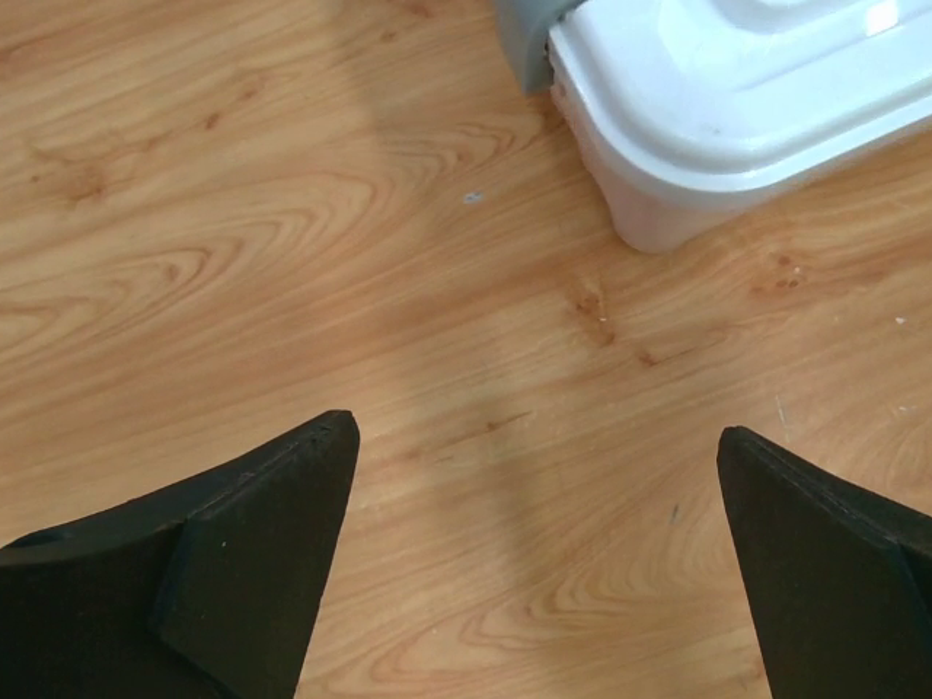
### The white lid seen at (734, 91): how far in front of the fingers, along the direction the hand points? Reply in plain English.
The forward offset of the white lid seen at (734, 91) from the gripper's fingertips along the tool axis is 5.5cm.

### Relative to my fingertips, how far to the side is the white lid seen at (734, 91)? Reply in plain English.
Measured left/right from the fingertips, the white lid seen at (734, 91) sits 4.4cm right.

